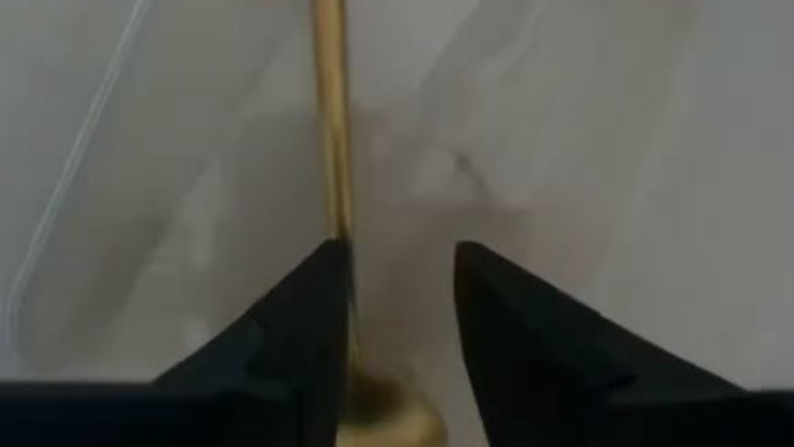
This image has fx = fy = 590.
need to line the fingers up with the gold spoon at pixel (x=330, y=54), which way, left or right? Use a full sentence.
Horizontally, the gold spoon at pixel (x=330, y=54) is offset from the gripper to the left.
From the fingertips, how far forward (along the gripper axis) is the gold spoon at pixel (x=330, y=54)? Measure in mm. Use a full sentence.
Along where the gripper points, the separation between its tips and the gold spoon at pixel (x=330, y=54) is 29 millimeters.
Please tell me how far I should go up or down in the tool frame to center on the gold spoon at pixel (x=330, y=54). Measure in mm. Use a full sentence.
The up/down offset of the gold spoon at pixel (x=330, y=54) from the tool axis, in the gripper frame, is 35 millimeters up.
